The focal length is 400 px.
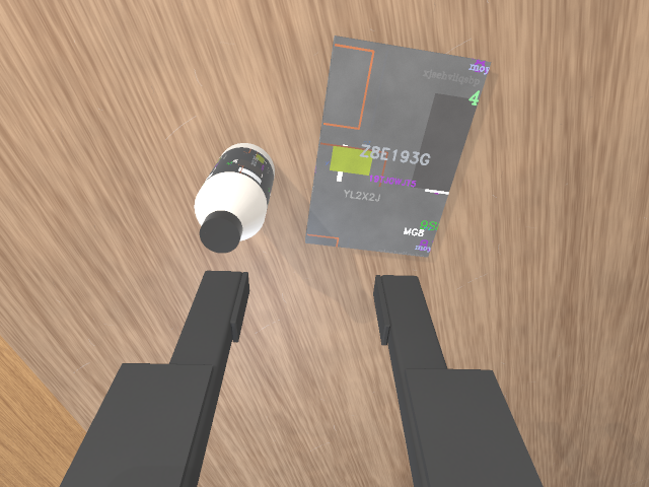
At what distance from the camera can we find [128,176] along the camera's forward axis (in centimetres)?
42.3

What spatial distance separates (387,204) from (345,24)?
0.176m

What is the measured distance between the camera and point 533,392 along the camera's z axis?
608mm

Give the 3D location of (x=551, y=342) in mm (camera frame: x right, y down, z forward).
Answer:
(313, 136, 557)

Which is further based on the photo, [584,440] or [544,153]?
[584,440]

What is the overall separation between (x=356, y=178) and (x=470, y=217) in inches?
5.65

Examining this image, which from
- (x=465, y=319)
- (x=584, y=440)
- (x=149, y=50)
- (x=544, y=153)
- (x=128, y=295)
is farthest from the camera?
(x=584, y=440)

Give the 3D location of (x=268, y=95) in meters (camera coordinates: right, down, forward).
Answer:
(-0.054, -0.141, 0.387)

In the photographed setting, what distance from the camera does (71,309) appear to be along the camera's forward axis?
50.8cm

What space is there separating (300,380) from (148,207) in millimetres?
318

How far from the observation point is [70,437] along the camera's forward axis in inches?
82.26

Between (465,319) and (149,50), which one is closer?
(149,50)

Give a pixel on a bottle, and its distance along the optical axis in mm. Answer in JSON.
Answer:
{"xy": [234, 197], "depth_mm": 316}

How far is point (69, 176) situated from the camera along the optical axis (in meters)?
0.421

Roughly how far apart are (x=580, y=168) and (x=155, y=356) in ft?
1.866

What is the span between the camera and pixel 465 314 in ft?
1.733

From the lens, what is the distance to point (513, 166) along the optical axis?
0.429 m

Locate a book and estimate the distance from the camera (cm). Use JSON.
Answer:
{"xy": [389, 145], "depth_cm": 40.0}

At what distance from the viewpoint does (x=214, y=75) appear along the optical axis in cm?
37.6
